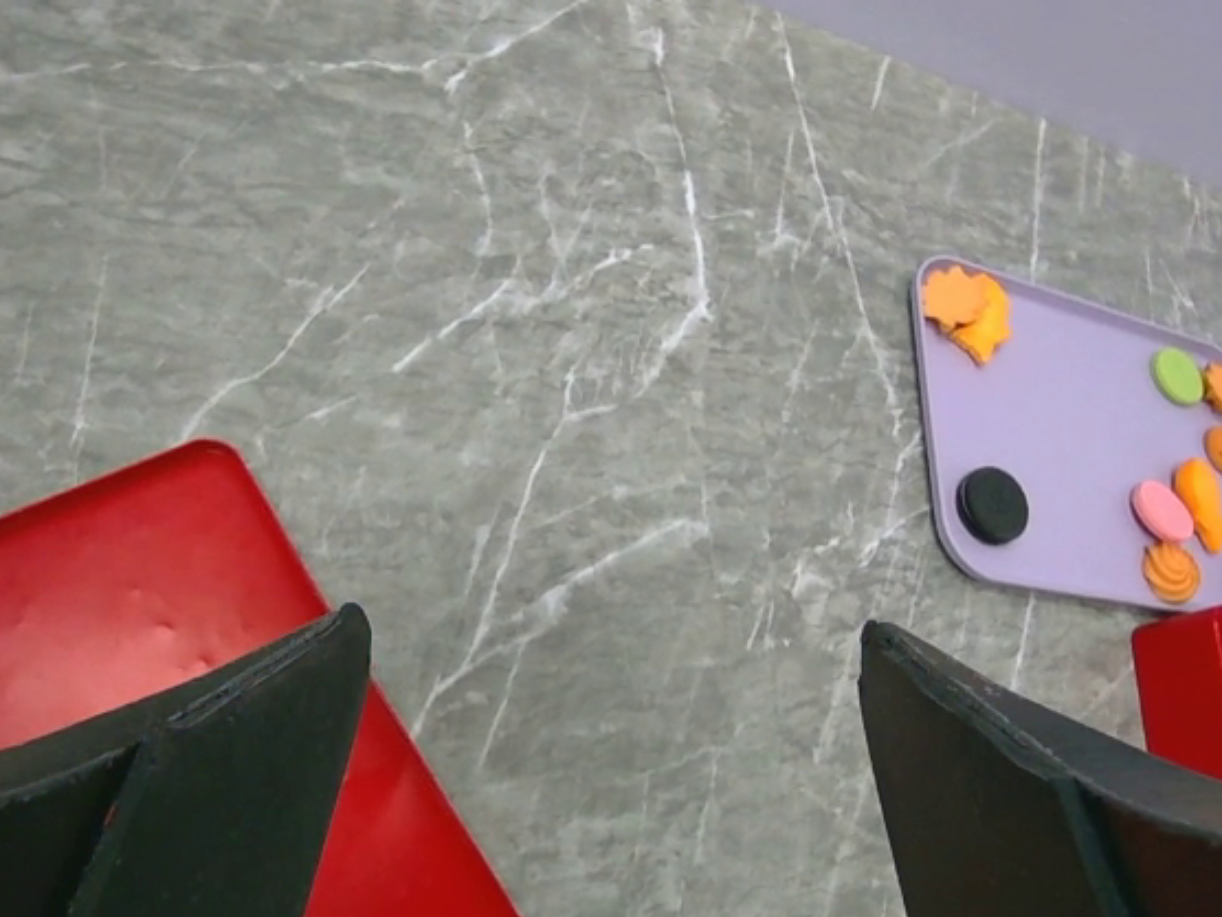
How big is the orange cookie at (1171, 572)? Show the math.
Real size ≈ 3.8 cm
Endpoints: (1171, 544), (1171, 603)
Size in pixels = 603 - 544 = 59 px
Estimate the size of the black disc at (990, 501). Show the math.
Real size ≈ 4.5 cm
Endpoints: (971, 473), (1015, 539)
Size in pixels = sqrt((1015 - 971)^2 + (539 - 473)^2) = 79 px
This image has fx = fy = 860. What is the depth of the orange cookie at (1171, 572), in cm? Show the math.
Depth = focal length * real size / size in pixels = 860 * 3.8 / 59 = 55.4 cm
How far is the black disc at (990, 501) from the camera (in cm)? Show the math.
Depth = focal length * real size / size in pixels = 860 * 4.5 / 79 = 49.0 cm
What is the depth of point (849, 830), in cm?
41.0
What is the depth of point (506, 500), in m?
0.40
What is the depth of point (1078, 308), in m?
0.60
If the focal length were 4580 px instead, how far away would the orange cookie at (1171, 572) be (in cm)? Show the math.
Depth = focal length * real size / size in pixels = 4580 * 3.8 / 59 = 295.0 cm
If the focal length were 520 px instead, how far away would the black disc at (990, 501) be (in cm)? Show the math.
Depth = focal length * real size / size in pixels = 520 * 4.5 / 79 = 29.6 cm
